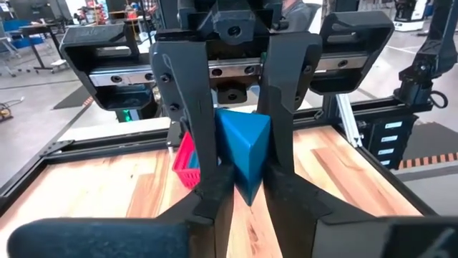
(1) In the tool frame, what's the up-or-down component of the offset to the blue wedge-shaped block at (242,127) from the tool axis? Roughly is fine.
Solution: Up: 2 cm
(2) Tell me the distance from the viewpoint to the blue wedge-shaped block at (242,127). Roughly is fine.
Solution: 10 cm
